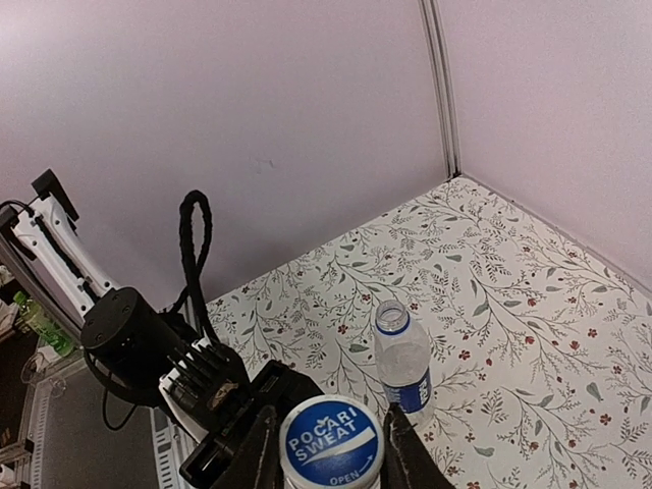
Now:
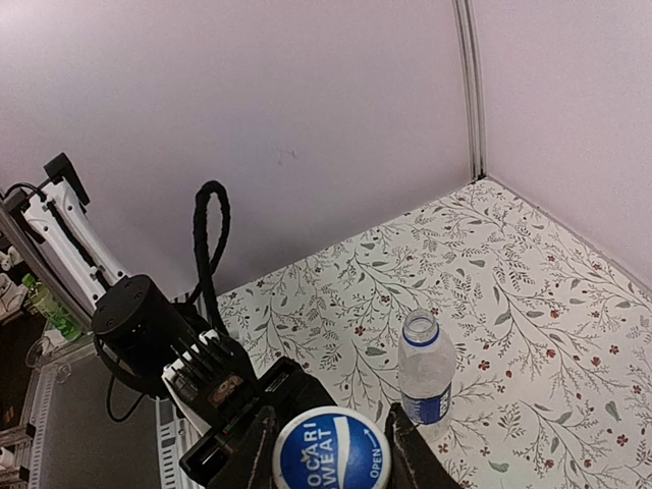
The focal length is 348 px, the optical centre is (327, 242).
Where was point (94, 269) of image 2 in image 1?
[81, 280]
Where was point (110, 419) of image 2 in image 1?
[107, 428]
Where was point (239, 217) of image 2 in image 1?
[221, 224]
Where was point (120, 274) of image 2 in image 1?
[107, 285]
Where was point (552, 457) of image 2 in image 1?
[537, 440]
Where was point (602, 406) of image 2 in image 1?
[583, 388]
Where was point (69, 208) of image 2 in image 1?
[57, 222]
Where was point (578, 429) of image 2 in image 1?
[560, 411]
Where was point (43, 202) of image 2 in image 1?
[31, 217]
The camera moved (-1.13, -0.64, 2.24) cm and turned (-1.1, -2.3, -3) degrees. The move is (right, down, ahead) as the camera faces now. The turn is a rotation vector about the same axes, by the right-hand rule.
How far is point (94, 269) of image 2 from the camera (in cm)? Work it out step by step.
Match in image 1: (81, 280)
Lens distortion: too large to triangulate
Depth ≈ 28.1 cm
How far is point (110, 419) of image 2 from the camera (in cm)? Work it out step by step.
Match in image 1: (107, 428)
Lens distortion: too large to triangulate
Depth ≈ 51.1 cm
